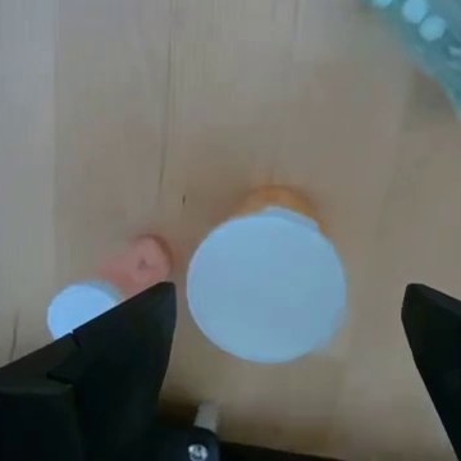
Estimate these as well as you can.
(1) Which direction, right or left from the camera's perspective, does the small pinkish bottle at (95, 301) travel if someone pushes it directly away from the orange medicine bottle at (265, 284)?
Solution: left
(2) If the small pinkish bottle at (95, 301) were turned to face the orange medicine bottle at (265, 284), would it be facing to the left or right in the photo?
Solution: right
